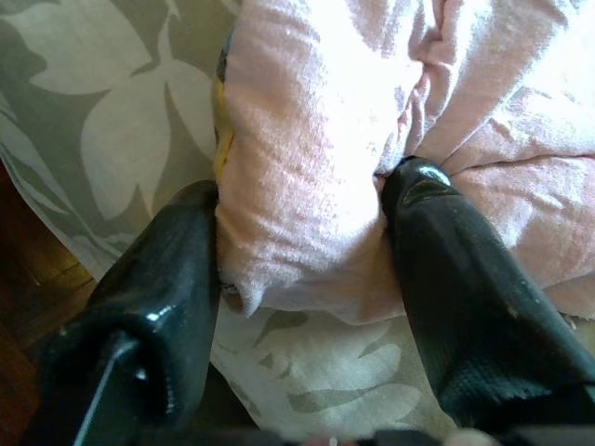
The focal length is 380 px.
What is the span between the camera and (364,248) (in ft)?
0.262

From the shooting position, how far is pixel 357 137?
0.241 feet

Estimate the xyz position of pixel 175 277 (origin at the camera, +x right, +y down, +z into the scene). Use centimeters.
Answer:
(-1.9, 0.9, 5.9)

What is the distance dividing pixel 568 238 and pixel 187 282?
0.092 m

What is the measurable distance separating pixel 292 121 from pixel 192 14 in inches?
1.94

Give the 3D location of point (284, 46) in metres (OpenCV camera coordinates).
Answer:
(-0.002, -0.031, 0.066)

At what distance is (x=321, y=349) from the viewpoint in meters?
0.104

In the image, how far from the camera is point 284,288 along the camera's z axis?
0.254 feet

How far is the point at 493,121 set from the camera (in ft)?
0.306

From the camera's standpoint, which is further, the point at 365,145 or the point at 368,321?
the point at 368,321

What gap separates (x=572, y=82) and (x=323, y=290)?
8.7 cm

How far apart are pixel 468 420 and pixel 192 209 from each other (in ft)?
0.209

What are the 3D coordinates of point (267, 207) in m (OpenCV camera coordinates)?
(-0.005, -0.002, 0.067)

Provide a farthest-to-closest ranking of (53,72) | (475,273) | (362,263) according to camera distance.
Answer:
(53,72) > (362,263) > (475,273)

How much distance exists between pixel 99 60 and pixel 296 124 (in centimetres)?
6.9

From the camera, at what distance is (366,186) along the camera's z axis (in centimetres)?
7.8

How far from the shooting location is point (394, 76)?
8.2cm

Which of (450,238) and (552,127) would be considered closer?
(450,238)

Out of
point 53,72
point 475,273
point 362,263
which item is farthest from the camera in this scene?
point 53,72

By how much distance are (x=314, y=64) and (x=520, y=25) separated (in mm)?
59

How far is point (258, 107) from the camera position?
0.068 meters

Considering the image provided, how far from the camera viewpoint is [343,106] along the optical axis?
0.230 ft

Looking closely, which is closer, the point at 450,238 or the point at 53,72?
the point at 450,238
